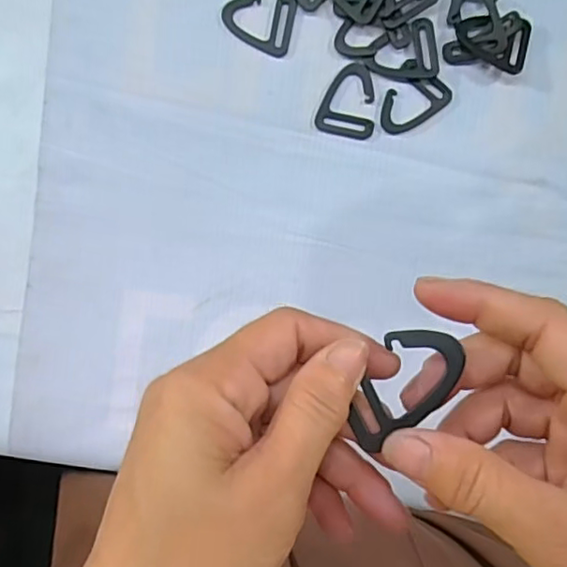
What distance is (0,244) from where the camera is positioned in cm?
39.1

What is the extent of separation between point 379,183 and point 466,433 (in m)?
0.21

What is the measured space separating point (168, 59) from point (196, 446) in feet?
0.93

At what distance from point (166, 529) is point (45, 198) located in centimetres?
28.8

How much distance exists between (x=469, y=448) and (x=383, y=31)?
10.86 inches

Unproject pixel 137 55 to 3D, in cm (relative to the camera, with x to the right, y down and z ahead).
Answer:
(-9.2, -14.3, 37.5)

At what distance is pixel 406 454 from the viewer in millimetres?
180

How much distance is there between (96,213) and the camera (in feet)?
1.27

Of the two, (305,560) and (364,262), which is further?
(364,262)

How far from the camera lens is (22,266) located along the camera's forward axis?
15.45 inches

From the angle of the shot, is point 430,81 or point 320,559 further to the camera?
point 430,81

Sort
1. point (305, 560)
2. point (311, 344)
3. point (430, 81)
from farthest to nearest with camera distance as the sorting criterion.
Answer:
1. point (430, 81)
2. point (305, 560)
3. point (311, 344)

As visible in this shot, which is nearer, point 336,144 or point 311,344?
point 311,344

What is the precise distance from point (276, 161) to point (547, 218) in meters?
0.17

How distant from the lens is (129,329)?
39.0 cm

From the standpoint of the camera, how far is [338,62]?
37.0 centimetres

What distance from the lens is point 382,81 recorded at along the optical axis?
0.37 m

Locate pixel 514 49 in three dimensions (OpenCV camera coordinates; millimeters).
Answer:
(139, -141, 360)

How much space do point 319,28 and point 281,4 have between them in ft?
0.09

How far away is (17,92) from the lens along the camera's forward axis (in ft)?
1.25

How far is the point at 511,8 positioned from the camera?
357 millimetres

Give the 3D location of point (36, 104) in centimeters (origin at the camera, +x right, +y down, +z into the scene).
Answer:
(-15.8, -11.4, 38.0)

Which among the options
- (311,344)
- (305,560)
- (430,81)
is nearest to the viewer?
(311,344)
